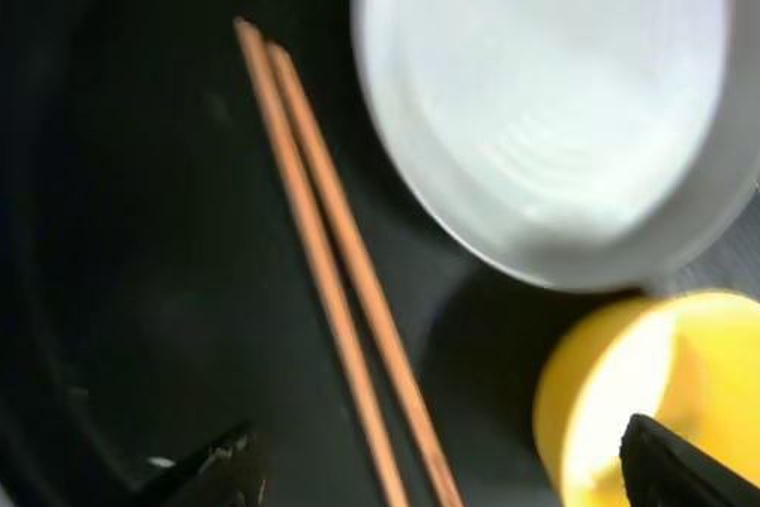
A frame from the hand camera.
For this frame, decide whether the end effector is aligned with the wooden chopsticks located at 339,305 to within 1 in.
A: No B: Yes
A

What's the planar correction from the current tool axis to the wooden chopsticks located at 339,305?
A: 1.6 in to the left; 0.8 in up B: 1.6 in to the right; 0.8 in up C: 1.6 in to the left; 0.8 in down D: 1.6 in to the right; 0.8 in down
C

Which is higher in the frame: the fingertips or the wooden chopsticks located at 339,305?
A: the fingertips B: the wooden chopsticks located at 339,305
B

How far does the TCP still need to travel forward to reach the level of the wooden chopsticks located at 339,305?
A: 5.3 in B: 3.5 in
B

